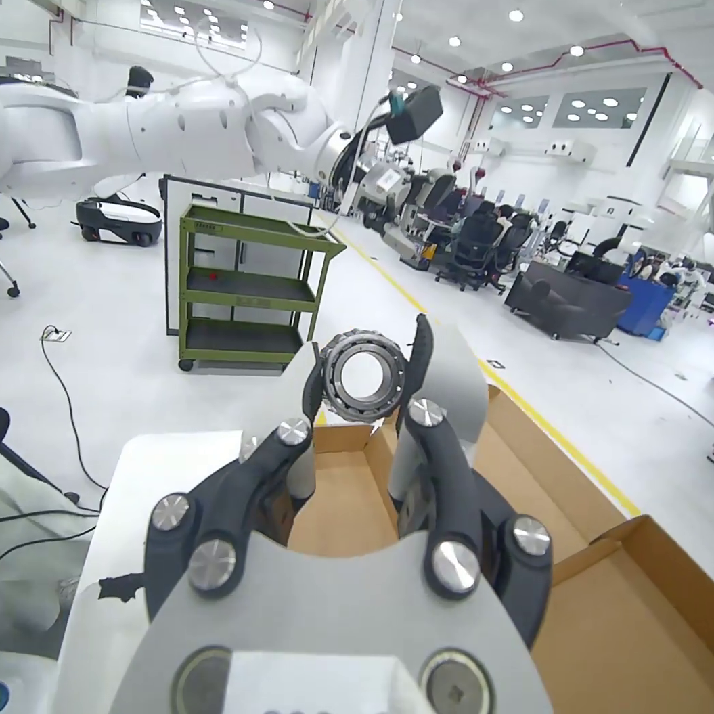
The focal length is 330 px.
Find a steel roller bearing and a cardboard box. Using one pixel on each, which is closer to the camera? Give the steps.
Steel roller bearing: at (378, 405), depth: about 11.9 cm
Cardboard box: at (637, 633), depth: about 27.8 cm
Compare the depths: 11.9 < 27.8
Closer: steel roller bearing
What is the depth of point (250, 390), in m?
1.55
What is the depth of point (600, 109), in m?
4.60
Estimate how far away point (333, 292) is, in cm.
275.2
